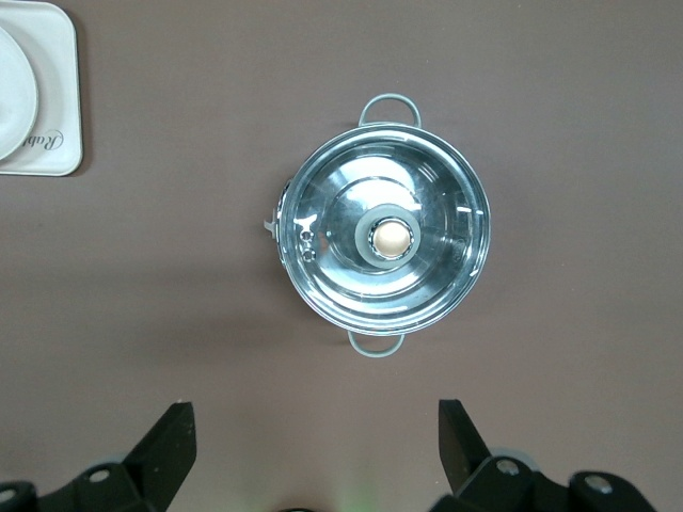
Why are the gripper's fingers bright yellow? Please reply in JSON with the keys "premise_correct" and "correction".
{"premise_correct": false, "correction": "The gripper's fingers are black, not bright yellow."}
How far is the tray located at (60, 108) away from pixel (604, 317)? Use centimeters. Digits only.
84.0
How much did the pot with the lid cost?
Can't tell from the photo.
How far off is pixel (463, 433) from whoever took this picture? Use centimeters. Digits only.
12.2
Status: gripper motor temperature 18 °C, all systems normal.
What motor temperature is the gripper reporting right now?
The gripper motor is reporting 18 °C.
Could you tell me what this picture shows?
Seen from above, a lidded round pot with two loop handles sits on a plain brownish surface, with part of a white item in the top left corner and black gripper fingers along the bottom edge.
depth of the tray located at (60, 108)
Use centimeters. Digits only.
55.6
